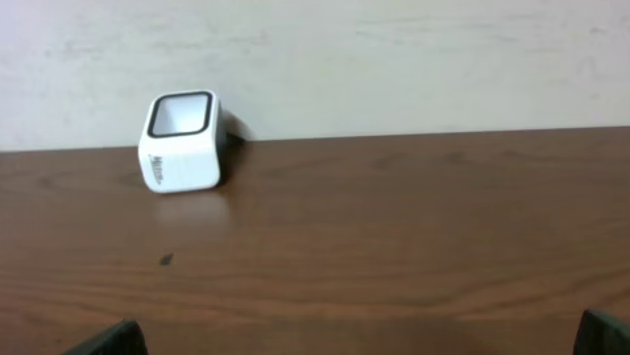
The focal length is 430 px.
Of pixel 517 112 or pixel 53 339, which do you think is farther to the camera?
pixel 517 112

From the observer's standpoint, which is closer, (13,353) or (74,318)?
(13,353)

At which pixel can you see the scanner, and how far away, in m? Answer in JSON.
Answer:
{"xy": [182, 140], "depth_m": 0.497}

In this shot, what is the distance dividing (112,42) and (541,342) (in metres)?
0.61

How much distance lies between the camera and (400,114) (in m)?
0.59

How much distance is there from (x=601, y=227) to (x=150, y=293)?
0.41 m

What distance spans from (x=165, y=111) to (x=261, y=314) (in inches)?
12.43

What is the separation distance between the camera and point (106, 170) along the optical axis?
600 mm

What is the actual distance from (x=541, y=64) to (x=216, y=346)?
50.3cm

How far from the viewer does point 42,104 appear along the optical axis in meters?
0.66

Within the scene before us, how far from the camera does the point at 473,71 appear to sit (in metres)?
0.55

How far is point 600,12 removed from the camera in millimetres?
496

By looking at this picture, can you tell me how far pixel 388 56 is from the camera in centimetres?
55.6

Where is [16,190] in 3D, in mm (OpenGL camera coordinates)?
(-378, -18, -575)

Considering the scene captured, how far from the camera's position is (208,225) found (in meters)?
0.45

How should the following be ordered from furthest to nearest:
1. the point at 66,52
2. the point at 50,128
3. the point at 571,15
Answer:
1. the point at 50,128
2. the point at 66,52
3. the point at 571,15

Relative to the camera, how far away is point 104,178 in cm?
57.9

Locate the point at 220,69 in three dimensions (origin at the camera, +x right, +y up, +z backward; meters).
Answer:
(-0.125, 0.145, -0.597)
